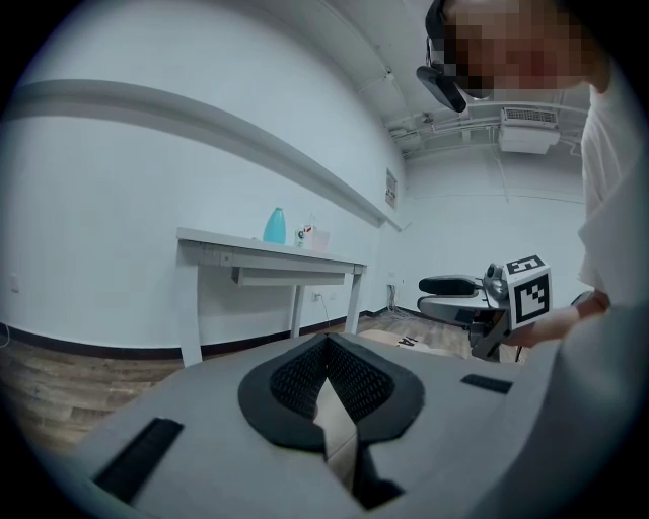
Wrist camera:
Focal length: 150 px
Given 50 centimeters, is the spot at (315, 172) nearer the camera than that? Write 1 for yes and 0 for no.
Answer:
0
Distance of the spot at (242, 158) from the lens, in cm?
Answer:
83.4 centimeters
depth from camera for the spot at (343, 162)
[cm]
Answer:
129.6 centimeters
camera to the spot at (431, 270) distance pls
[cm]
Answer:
219.5 centimeters
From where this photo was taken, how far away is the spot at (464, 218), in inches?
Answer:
74.9 inches
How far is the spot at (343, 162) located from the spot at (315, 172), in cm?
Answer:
30.6 centimeters
